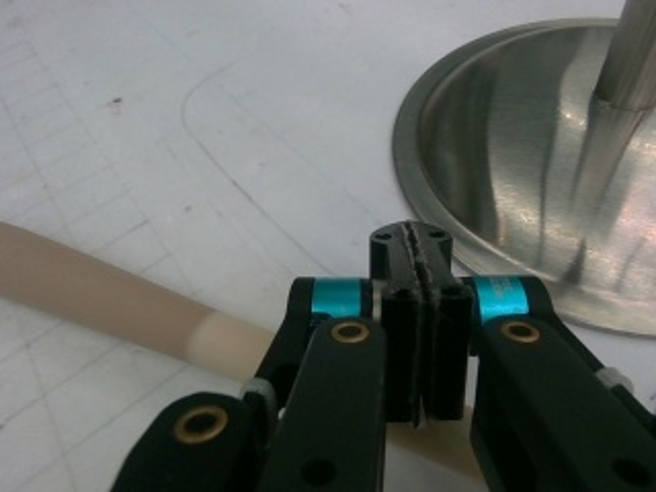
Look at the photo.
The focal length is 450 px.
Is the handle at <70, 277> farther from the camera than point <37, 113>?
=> No
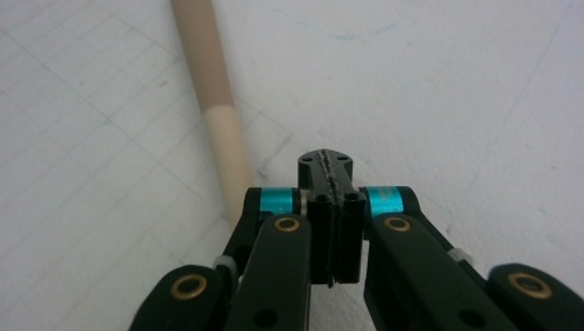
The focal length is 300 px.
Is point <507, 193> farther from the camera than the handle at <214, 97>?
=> No
